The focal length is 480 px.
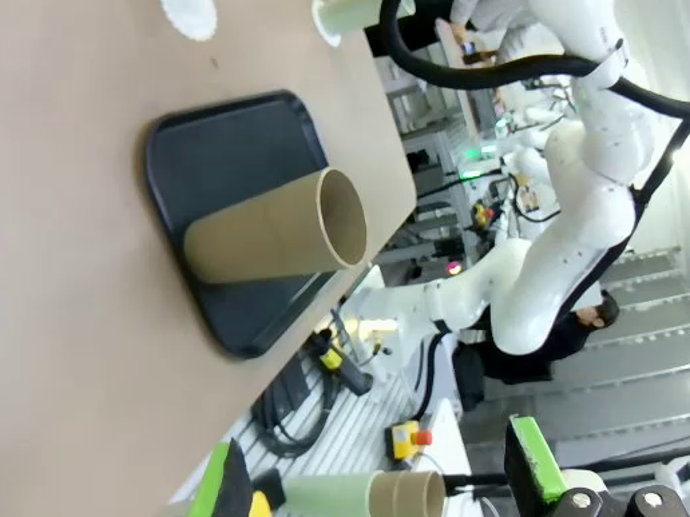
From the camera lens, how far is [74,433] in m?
0.298

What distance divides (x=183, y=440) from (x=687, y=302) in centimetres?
474.2

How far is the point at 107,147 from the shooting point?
36.5 centimetres

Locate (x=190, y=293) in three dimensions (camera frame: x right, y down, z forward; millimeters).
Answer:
(-143, 31, 432)

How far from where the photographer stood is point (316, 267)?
38.3 cm

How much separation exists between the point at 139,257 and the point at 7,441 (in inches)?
7.42

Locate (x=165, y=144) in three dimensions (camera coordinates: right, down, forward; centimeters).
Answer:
(-16.7, -10.6, 42.0)

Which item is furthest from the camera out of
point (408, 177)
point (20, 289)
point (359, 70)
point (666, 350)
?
point (666, 350)

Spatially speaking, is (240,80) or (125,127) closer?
(125,127)

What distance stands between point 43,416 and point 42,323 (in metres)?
0.065

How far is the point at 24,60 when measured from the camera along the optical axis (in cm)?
29.1

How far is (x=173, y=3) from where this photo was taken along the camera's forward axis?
446mm

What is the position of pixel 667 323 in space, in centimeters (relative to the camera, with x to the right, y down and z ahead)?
(289.7, 56.3, 364.0)

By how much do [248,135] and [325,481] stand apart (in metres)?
0.526

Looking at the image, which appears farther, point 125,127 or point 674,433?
point 674,433

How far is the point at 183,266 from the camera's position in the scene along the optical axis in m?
0.426

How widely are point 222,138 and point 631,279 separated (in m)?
4.808

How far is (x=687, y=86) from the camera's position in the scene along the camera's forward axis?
3124mm

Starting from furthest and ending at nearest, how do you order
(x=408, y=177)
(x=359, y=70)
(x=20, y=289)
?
(x=408, y=177) > (x=359, y=70) > (x=20, y=289)

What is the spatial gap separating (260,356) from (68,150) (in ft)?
0.936

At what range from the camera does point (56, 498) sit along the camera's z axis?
0.271 metres

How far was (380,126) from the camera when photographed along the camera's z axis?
95.4cm

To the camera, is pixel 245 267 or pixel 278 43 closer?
pixel 245 267
